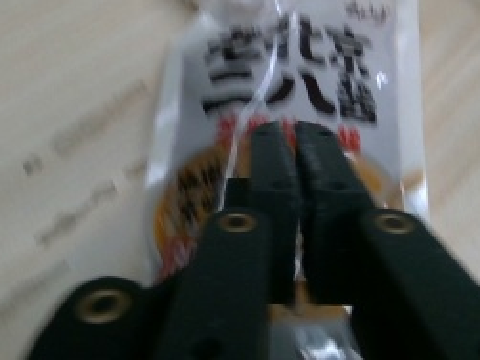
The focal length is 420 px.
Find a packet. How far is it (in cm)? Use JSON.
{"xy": [295, 50], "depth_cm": 14.4}
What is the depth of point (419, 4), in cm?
17.1
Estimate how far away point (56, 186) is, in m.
0.14
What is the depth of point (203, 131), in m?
0.13
